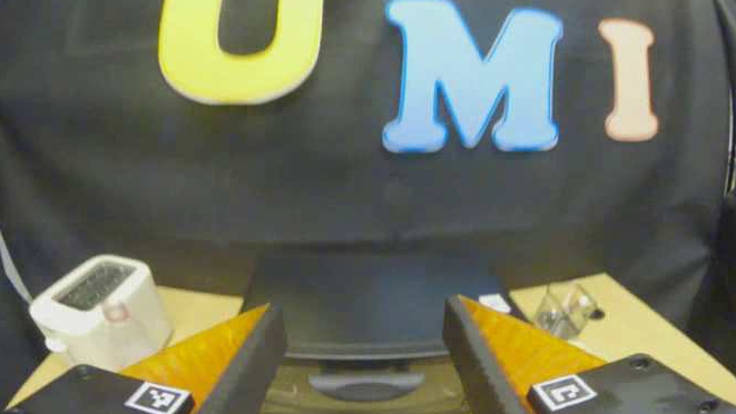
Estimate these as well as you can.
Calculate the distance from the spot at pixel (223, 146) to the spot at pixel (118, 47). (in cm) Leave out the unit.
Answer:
34
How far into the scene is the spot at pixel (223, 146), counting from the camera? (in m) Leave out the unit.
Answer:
0.63
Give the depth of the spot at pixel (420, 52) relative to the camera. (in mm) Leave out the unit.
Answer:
597
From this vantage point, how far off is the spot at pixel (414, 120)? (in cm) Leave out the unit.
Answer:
65
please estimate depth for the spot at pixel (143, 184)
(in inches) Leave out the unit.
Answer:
25
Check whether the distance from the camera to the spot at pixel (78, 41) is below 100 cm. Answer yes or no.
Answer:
Yes.
